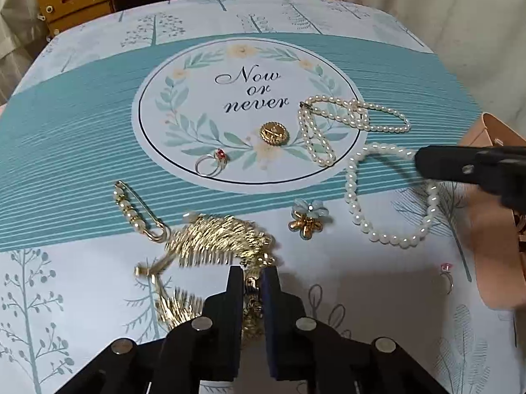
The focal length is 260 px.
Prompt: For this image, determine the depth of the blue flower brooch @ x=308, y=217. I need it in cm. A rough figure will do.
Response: 15 centimetres

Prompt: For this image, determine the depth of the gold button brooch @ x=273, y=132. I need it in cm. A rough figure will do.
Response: 18 centimetres

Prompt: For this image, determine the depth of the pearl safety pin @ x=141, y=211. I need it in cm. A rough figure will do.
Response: 15 centimetres

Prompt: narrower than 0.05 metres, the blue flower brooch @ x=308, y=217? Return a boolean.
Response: true

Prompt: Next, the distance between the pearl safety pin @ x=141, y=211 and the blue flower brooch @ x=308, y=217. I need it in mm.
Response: 103 millimetres

